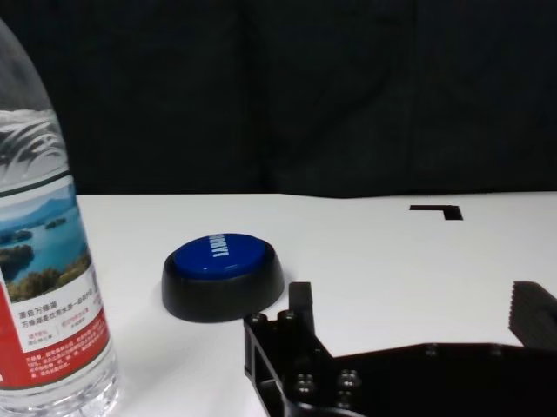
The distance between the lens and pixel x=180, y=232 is twenty inches.
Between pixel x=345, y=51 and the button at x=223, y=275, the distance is eleven inches.
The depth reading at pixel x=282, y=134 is twenty-three inches.
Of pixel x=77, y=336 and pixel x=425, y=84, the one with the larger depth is pixel x=425, y=84.
